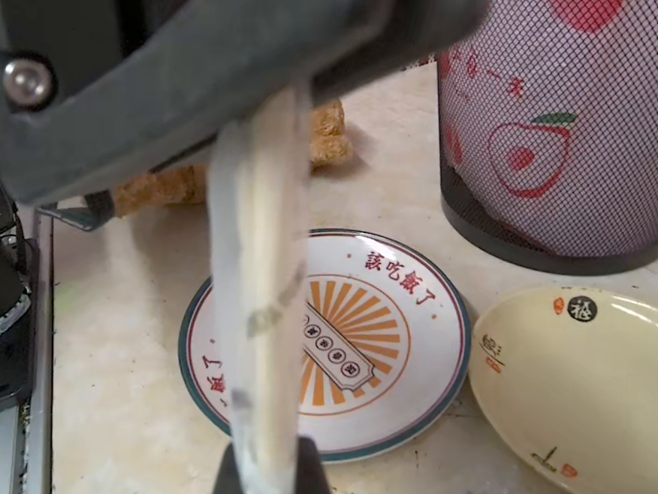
closest to lens, point (x=504, y=129) or point (x=379, y=453): point (x=379, y=453)
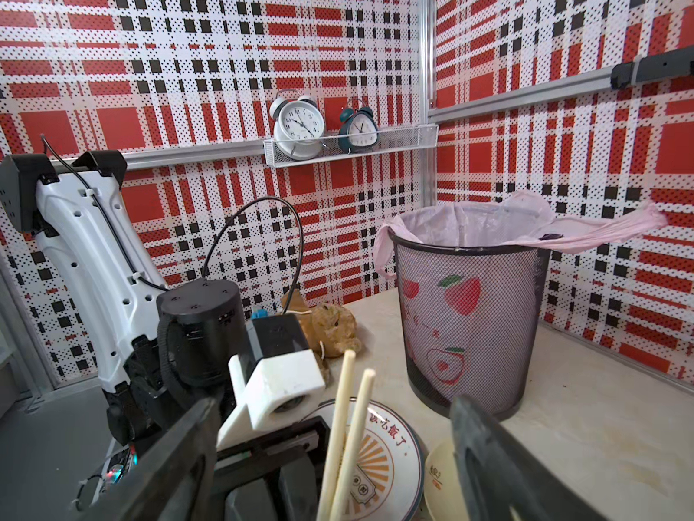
closest to lens, point (x=338, y=353) or point (x=135, y=363): point (x=135, y=363)
